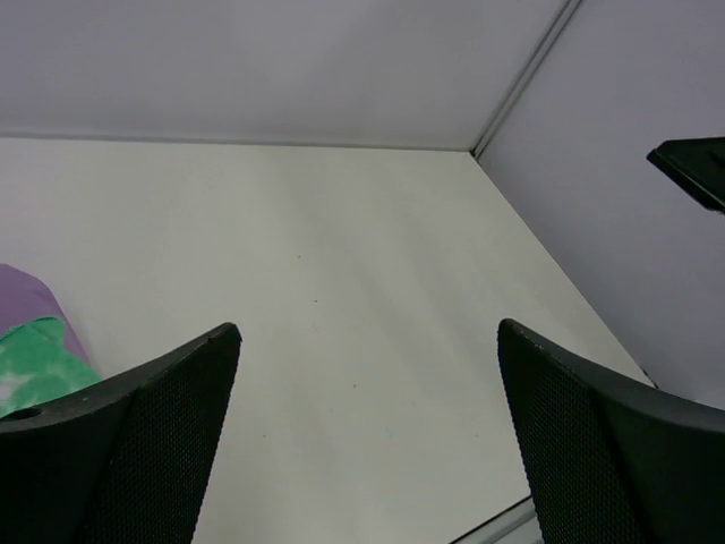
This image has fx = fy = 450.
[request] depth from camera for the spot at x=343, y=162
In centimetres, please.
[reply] approx. 88.8 centimetres
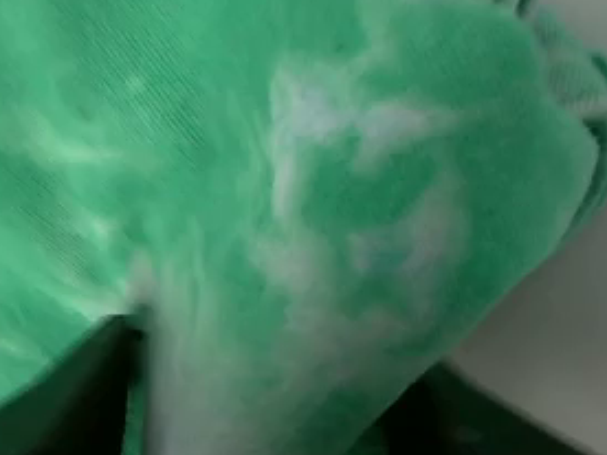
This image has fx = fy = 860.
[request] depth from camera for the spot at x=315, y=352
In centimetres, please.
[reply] approx. 12.0 centimetres
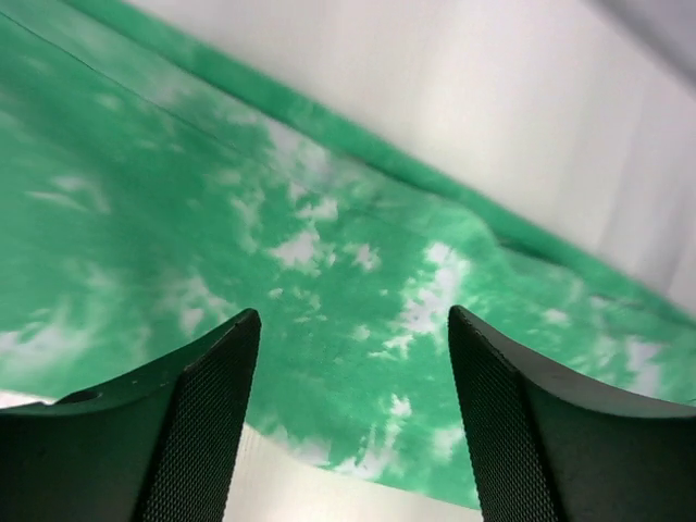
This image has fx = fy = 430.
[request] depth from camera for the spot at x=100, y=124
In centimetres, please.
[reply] approx. 16.7 centimetres
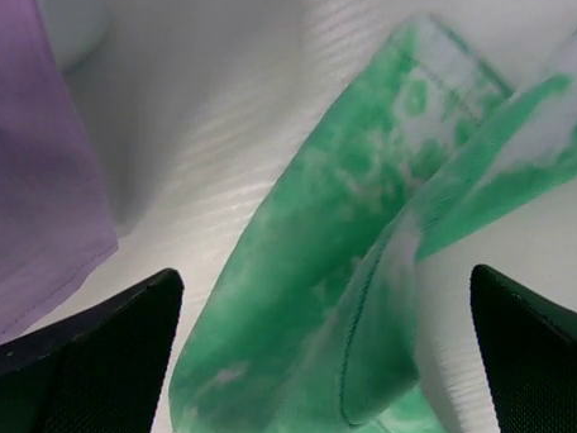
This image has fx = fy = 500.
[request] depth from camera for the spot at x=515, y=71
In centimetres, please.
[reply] approx. 16.8 centimetres
